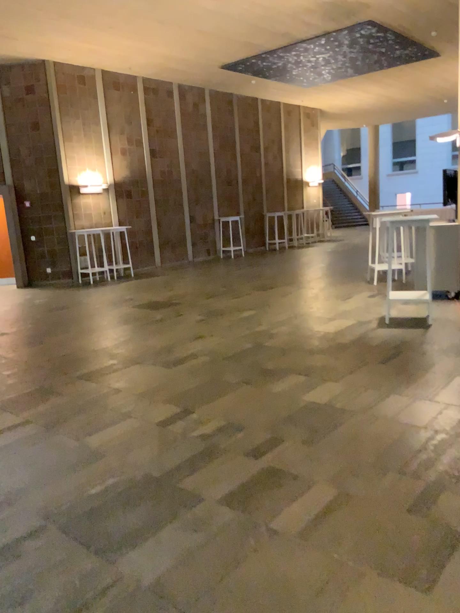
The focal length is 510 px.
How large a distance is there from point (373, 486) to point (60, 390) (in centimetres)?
277

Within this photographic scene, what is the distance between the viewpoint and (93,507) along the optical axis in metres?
2.55

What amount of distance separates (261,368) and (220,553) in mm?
2395

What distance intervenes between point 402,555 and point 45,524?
1.63 meters

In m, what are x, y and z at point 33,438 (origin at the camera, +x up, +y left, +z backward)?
(-0.93, 1.32, -3.43)

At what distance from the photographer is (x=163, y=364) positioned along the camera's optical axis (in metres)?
4.81

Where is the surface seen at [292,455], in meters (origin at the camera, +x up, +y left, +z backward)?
(-0.90, -0.37, -2.96)

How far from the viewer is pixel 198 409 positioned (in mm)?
3701

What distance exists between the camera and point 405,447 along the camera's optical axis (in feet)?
9.65

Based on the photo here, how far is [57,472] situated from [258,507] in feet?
4.01

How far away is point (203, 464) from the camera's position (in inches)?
115

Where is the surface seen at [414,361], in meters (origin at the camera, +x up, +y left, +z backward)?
(-0.53, -1.60, -4.40)

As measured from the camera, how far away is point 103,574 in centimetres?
209

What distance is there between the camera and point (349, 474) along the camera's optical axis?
271cm

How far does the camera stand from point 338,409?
3541 millimetres

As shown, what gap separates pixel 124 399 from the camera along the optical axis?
3.98m

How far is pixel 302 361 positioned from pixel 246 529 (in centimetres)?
242
